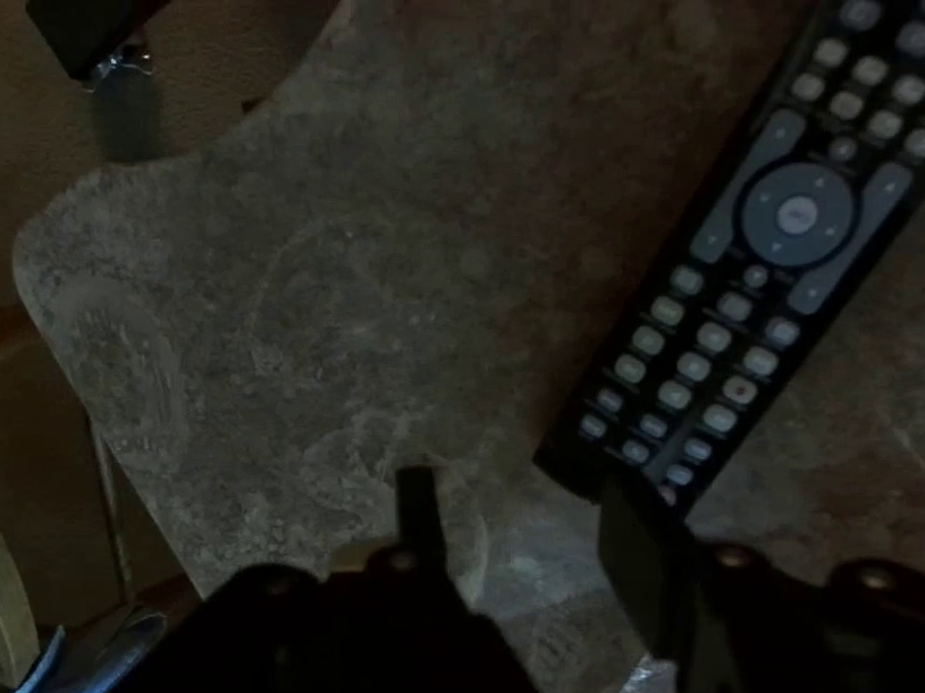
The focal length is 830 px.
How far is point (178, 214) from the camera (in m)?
0.283
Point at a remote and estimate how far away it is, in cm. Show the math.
Position in the image: (748, 296)
Edges: (714, 166), (865, 279)
Size in the image = √((865 - 714)² + (279 - 166)²) = 189 px
Physical size ≈ 4.7 cm
Distance from the camera = focal length × physical size / size in the image = 830 × 4.7 / 189 = 20.6 cm
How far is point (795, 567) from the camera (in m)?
0.270
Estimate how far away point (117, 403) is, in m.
0.317
